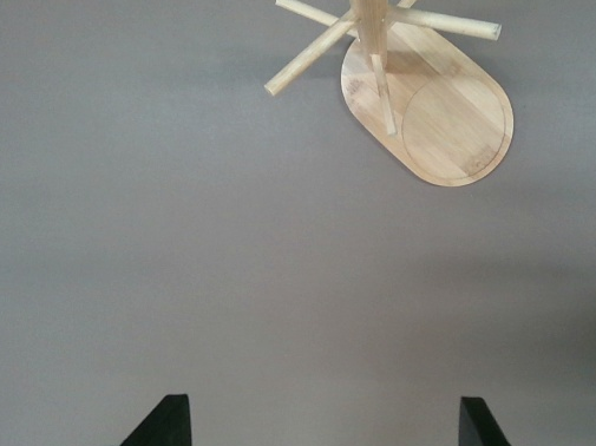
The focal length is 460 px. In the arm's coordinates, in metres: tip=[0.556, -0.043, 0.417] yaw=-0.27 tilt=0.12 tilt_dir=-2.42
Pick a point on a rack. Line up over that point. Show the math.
Rack: pixel (444, 110)
Where the gripper would land: (367, 236)
Error right in the image ≈ 0.091 m
Error up in the image ≈ 0.150 m
Image right, in the arm's axes = (cos(yaw), sin(yaw)) = (cos(-0.27), sin(-0.27)) = (0.964, -0.267)
Image up, in the arm's axes = (-sin(yaw), cos(yaw)) = (0.267, 0.964)
Move = error right · image right + error up · image up = 0.091 · (0.964, -0.267) + 0.150 · (0.267, 0.964) = (0.128, 0.120) m
New position = tip + move = (0.556, -0.043) + (0.128, 0.120) = (0.684, 0.077) m
Distance to move = √(0.128² + 0.120²) = 0.175 m
Lined up before moving (within 0.02 m)? 0.175 ≥ 0.02, so no
